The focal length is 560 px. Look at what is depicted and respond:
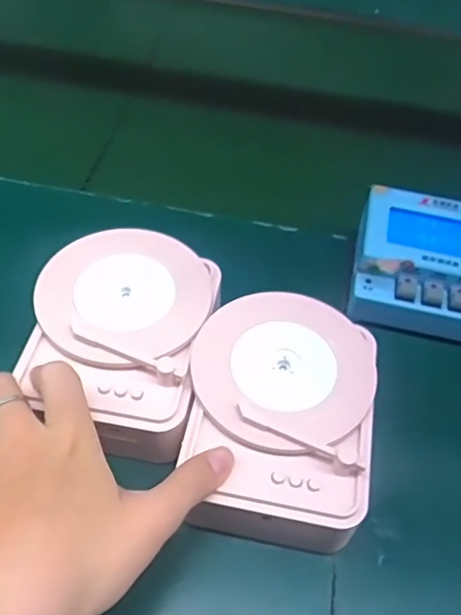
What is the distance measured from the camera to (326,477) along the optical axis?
27.7 centimetres

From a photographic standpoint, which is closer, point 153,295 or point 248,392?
point 248,392

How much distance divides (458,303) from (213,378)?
179mm

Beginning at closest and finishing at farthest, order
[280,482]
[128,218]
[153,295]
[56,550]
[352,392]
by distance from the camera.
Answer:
[56,550]
[280,482]
[352,392]
[153,295]
[128,218]

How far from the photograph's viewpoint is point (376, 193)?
41.0 cm

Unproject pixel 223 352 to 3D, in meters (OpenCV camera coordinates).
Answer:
(-0.004, 0.025, 0.315)

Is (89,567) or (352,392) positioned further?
(352,392)

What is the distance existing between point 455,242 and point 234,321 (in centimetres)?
17.2

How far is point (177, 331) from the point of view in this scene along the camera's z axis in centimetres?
33.2

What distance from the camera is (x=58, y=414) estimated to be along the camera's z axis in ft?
0.870

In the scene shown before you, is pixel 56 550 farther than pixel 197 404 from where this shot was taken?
No

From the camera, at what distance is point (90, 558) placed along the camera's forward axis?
21.2 cm

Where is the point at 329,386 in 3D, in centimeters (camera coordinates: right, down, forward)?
(5.4, 4.3, 30.2)

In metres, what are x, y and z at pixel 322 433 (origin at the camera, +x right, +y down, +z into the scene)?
(0.047, 0.064, 0.282)

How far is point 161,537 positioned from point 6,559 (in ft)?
0.204

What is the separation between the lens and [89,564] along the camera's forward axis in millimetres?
211

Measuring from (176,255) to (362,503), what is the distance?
182 mm

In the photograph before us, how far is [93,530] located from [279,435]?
0.104m

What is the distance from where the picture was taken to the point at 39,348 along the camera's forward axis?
1.039 ft

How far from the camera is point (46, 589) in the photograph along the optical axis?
0.196 meters

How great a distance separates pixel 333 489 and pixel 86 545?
0.123 meters

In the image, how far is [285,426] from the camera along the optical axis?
0.283 meters

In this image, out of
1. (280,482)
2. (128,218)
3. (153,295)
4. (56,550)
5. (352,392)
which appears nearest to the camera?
(56,550)
